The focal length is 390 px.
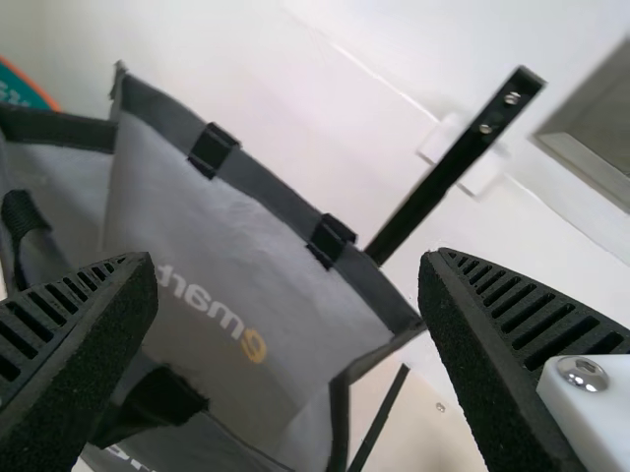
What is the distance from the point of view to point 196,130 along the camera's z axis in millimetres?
283

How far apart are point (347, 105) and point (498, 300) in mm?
530

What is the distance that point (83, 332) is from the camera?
3.05 inches

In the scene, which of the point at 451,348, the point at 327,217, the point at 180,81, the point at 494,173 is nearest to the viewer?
the point at 451,348

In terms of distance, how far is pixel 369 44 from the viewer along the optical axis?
0.62m

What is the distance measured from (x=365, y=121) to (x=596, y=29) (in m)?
0.32

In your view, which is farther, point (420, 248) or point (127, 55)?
point (127, 55)

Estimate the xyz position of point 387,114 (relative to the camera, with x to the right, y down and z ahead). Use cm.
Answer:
(10.2, -17.2, 54.9)

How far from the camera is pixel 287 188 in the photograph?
27.9cm

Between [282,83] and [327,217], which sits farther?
[282,83]

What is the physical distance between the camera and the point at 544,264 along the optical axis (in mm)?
523

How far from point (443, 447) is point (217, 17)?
821mm

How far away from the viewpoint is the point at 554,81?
0.56 meters

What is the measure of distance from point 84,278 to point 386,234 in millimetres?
568

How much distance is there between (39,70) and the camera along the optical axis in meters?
0.92

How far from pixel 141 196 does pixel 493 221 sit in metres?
0.45

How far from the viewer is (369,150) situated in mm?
586

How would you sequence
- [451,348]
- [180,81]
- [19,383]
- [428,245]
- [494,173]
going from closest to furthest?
[19,383] → [451,348] → [494,173] → [428,245] → [180,81]

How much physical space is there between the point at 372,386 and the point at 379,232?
10.91 inches

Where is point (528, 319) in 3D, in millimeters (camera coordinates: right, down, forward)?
(44, 17, 79)

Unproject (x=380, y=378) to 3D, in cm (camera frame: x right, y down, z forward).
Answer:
(11.8, 26.0, 70.3)

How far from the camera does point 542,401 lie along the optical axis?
6.2 centimetres

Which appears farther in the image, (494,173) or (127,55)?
(127,55)
